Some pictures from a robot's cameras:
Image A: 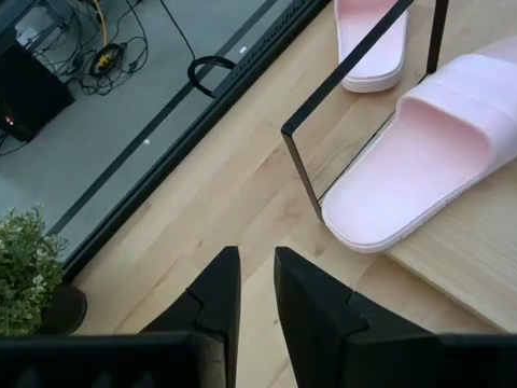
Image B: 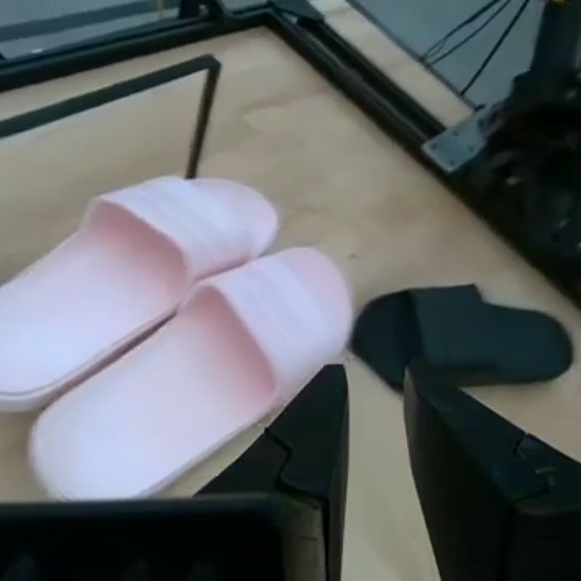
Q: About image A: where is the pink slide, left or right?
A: Right.
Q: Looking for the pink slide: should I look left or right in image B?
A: Left.
